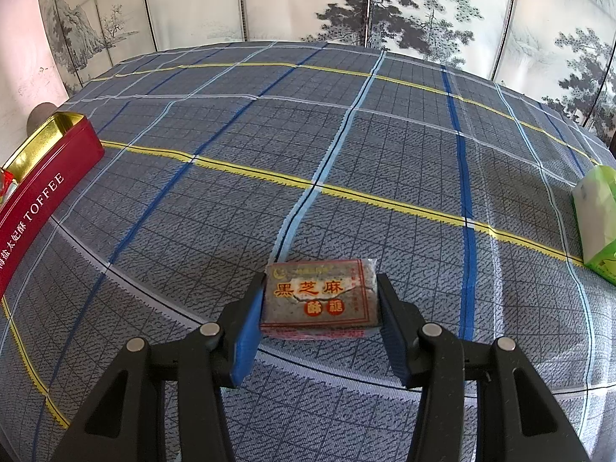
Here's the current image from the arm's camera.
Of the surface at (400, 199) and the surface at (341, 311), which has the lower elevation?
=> surface at (400, 199)
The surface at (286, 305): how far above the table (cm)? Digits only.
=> 2.1
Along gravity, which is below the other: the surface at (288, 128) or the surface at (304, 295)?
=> surface at (288, 128)
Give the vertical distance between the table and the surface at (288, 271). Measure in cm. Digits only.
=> 2.1
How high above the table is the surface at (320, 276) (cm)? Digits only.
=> 2.2
